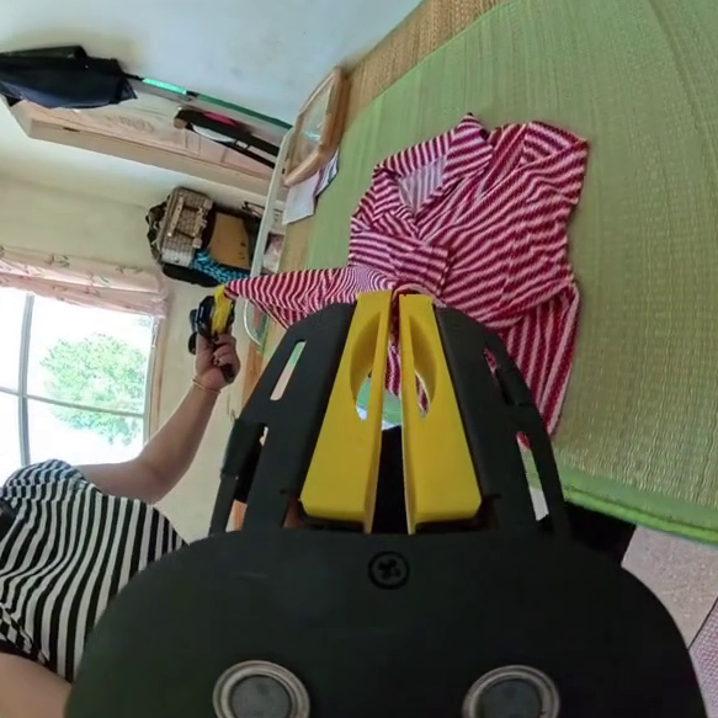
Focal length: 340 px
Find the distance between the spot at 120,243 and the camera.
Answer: 219 cm
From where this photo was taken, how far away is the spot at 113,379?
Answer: 251 cm
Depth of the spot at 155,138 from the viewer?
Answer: 127 cm
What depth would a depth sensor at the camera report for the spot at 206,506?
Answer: 285 cm
